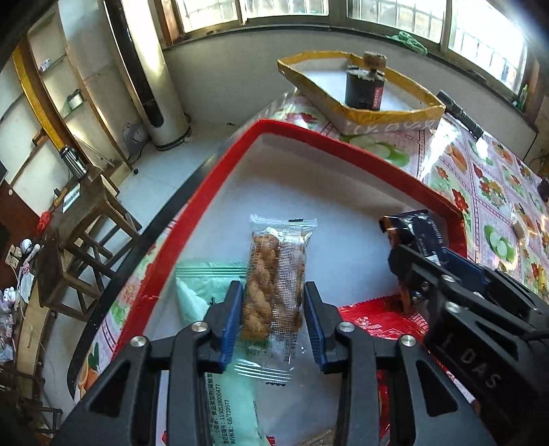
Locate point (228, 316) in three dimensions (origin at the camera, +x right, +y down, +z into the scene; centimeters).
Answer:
(-1.9, 3.6, 8.4)

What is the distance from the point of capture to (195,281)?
0.124 metres

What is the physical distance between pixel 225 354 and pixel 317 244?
0.322ft

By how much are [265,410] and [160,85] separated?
1.802 metres

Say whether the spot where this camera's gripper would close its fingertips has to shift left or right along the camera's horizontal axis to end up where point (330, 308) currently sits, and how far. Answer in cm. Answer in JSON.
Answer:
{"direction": "right", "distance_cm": 2.7}

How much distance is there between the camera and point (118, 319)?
0.133 m

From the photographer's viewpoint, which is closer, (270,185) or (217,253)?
(217,253)

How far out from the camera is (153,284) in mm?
113

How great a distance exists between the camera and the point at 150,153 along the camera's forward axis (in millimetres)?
1627

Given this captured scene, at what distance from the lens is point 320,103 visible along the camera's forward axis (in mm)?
233

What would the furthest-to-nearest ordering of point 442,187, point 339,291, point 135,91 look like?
point 135,91, point 442,187, point 339,291

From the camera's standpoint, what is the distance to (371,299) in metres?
0.129

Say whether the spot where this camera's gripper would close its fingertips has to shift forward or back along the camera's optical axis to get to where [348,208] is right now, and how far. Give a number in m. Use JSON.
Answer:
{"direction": "forward", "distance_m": 0.024}

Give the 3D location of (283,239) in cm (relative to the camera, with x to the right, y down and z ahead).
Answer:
(0.7, 0.5, 12.4)

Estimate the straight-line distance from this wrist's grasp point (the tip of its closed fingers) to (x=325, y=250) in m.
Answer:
0.045

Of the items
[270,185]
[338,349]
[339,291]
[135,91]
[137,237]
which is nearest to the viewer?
[338,349]

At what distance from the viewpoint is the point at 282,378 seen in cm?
10.2

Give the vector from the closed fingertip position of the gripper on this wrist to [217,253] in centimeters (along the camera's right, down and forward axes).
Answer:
(-3.6, -2.1, 0.6)

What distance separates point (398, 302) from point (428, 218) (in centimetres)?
6.3

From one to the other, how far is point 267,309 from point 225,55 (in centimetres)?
160.3

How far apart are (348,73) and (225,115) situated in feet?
5.348

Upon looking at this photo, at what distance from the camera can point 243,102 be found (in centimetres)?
139.3

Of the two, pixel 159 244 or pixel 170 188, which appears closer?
pixel 159 244

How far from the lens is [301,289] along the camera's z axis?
0.113 meters

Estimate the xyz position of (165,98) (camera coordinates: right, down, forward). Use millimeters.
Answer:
(-832, -1043, 1259)

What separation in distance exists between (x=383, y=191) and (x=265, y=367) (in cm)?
15.6

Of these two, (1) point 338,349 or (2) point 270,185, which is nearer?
(1) point 338,349
